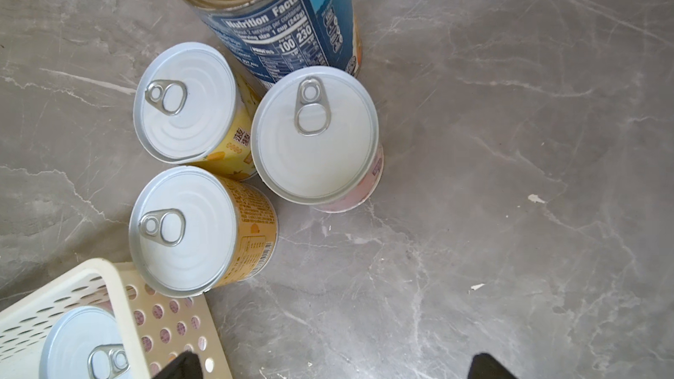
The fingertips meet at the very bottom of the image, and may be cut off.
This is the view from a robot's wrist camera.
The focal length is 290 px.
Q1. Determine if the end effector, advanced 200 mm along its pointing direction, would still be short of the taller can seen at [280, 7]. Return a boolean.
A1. false

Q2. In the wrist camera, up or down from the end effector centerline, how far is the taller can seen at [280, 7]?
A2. Move 105 mm up.

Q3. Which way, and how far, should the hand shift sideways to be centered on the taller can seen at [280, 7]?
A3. Probably 23 mm left.

